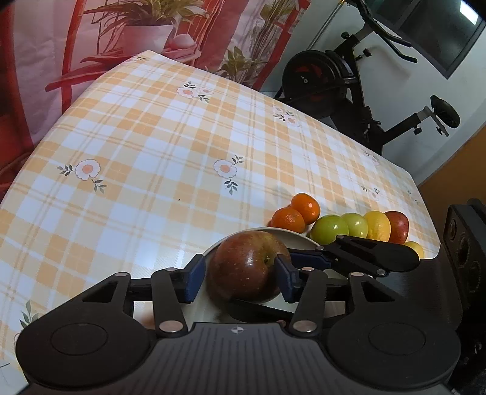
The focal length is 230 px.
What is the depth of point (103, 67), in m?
0.377
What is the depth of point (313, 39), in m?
1.262
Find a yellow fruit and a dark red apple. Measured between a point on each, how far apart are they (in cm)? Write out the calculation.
Yellow fruit: at (378, 222), depth: about 27.7 cm
Dark red apple: at (240, 272), depth: about 14.9 cm
Gap in the image plane: about 20.0 cm
Depth gap = 27.7 - 14.9 = 12.8 cm
Distance = sqrt(gap in the image plane^2 + depth gap^2) = sqrt(20.0^2 + 12.8^2) = 23.7 cm
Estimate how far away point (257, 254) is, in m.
0.155
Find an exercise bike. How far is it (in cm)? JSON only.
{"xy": [318, 80], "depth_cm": 119.7}
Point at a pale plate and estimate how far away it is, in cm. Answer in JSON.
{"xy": [203, 310], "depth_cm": 16.1}
